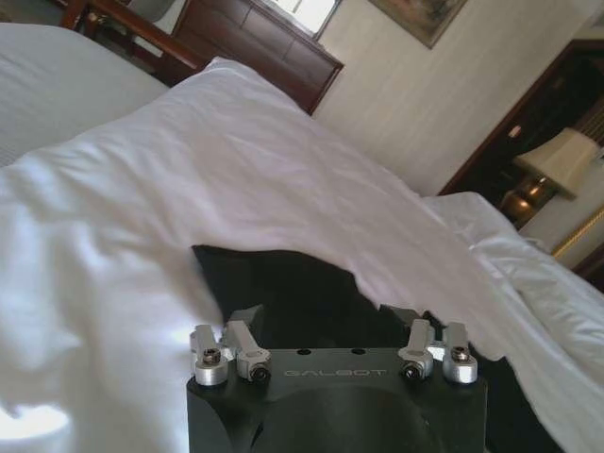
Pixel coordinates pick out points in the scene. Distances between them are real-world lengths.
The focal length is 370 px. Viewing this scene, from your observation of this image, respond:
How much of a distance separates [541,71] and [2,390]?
4.004 m

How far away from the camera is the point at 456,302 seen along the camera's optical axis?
26.21 inches

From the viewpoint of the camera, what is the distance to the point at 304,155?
0.821m

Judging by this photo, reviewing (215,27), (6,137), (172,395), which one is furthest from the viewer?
(215,27)

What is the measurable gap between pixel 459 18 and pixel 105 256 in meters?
3.532

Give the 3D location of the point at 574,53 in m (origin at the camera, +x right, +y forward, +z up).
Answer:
(2.205, 3.036, 1.466)

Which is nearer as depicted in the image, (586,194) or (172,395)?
(172,395)

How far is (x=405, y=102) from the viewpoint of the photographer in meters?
3.286

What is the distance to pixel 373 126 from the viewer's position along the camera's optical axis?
11.063ft

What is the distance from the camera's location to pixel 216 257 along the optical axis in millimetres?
344

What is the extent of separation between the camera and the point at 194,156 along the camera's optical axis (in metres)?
0.493

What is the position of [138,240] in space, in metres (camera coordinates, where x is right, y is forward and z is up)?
(-0.138, 0.308, -0.007)

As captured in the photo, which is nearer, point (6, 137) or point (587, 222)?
point (6, 137)

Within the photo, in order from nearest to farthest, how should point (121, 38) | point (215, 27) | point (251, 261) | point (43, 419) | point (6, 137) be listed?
1. point (43, 419)
2. point (251, 261)
3. point (6, 137)
4. point (215, 27)
5. point (121, 38)

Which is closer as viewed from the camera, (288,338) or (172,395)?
(172,395)

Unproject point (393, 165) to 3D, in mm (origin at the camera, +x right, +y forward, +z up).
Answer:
(839, 3545, 632)

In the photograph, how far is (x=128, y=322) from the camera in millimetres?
236

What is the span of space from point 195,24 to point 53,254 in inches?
110.32

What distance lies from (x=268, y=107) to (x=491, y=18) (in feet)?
9.408

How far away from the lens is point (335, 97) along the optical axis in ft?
10.671

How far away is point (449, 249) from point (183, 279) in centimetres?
78.5

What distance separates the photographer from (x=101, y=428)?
6.96 inches

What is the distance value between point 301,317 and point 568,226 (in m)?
2.504
